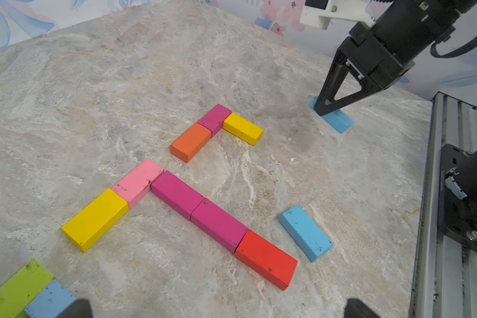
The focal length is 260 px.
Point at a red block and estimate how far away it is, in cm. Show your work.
Position in the image: (265, 259)
Edge pixels: (240, 243), (292, 277)
Size in pixels = √((292 − 240)² + (277 − 243)²) = 62 px
Physical size ≈ 6.1 cm
Distance = focal length × physical size / size in pixels = 260 × 6.1 / 62 = 25.6 cm
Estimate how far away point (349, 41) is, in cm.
29.0
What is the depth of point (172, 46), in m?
0.555
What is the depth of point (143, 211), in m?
0.304
